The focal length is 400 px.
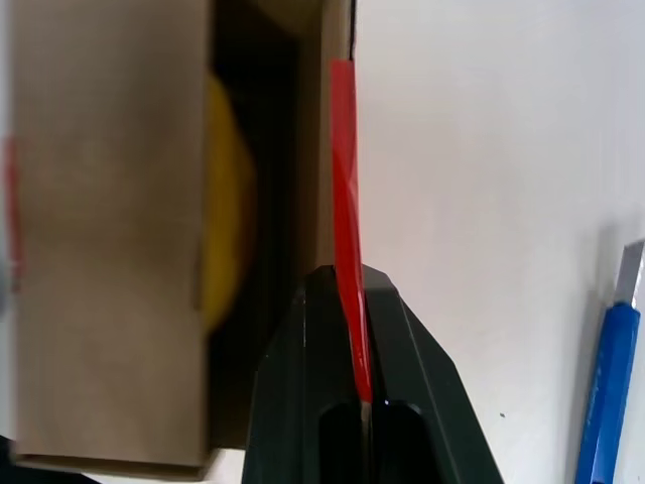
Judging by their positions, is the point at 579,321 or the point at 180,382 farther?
the point at 579,321

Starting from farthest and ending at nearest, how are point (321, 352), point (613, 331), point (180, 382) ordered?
point (613, 331) → point (180, 382) → point (321, 352)

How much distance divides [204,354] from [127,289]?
23 mm

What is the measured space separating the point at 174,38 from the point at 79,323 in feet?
0.227

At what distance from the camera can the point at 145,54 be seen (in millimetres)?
92

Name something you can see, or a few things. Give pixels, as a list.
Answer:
- bright red tape (346, 243)

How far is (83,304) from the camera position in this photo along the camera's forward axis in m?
0.091

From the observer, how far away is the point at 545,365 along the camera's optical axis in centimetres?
19.5

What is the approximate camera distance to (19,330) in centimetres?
9.1

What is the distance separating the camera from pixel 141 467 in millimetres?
90

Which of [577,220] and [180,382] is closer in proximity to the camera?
[180,382]

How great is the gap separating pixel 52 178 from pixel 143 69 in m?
0.033

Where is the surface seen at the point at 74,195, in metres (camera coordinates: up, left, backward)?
(0.010, 0.057, -0.093)

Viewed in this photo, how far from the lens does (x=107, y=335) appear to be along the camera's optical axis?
91 mm

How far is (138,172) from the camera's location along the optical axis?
9.2 centimetres

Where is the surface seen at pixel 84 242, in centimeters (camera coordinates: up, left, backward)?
(-0.1, 5.4, -9.2)

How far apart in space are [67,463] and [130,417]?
0.019 m

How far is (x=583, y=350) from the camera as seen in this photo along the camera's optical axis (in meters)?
0.194
